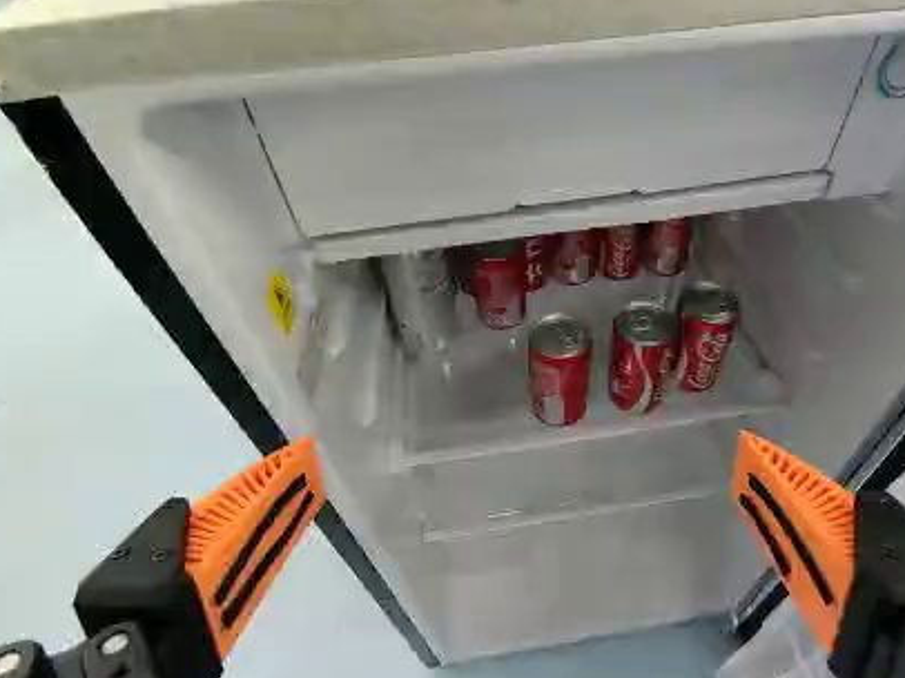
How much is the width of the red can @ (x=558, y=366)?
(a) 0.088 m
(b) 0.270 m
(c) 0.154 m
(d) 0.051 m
d
